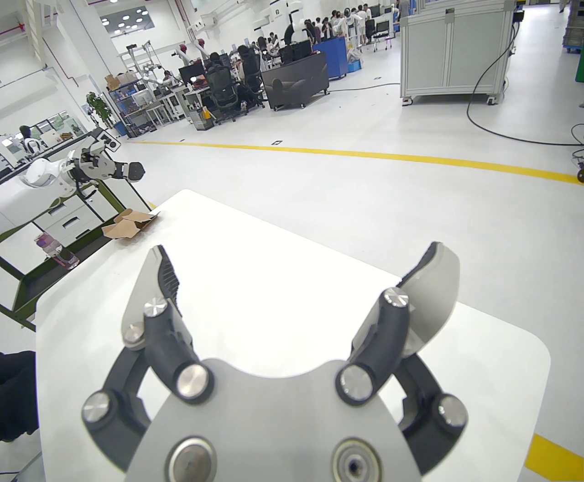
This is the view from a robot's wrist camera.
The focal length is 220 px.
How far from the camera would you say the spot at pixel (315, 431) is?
About 4.8 cm.
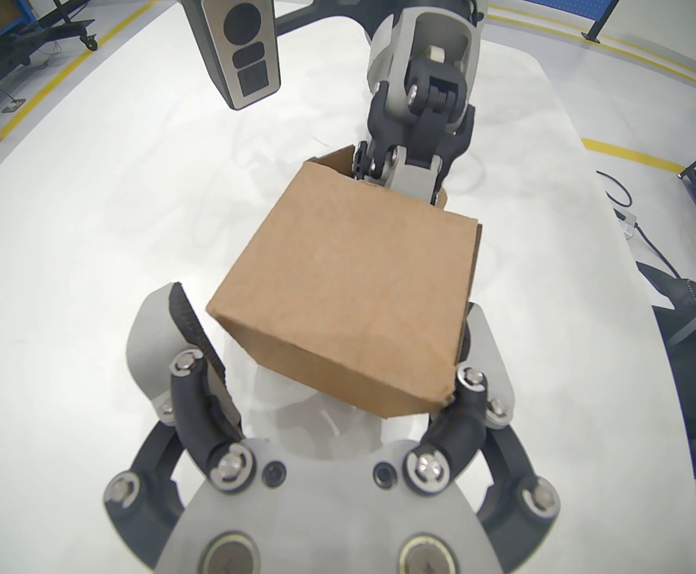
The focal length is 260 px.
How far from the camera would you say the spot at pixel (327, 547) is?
About 4.7 cm.
